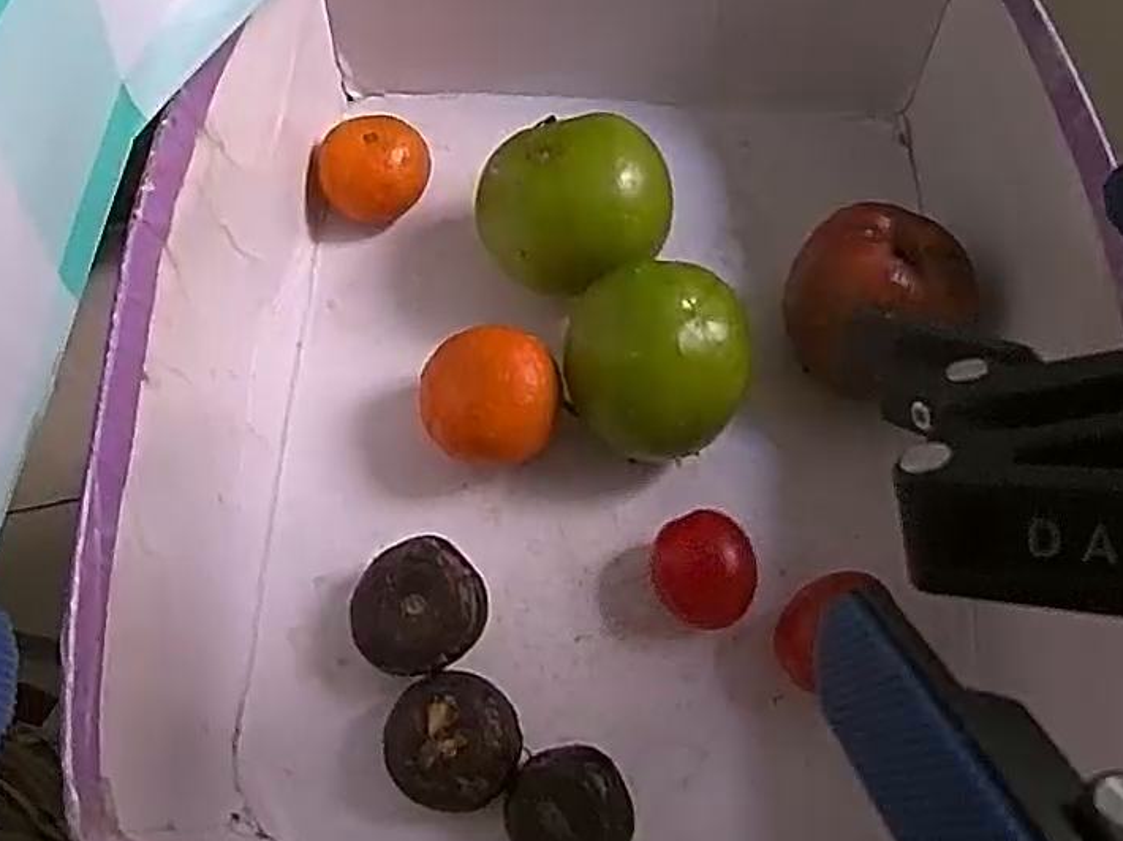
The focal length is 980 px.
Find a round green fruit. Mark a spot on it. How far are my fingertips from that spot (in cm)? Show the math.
Where the fingertips would meet: pixel (420, 584), depth ≈ 13.1 cm
Round green fruit: pixel (576, 190), depth ≈ 30.1 cm
Ahead = object depth - fingertip depth = 30.1 - 13.1 = 17.0 cm
Right of the fingertips ≈ 4.8 cm
Down from the fingertips ≈ -7.8 cm
Straight-line distance = √(ahead² + right² + down²) = √(17.0² + 4.8² + (-7.8)²) = 19.3 cm
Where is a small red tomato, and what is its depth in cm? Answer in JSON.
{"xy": [699, 560], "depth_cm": 27.1}
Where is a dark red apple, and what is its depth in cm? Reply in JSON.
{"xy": [875, 253], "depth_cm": 29.1}
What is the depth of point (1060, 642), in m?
0.217
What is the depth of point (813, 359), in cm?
30.2
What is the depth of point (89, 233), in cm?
19.5
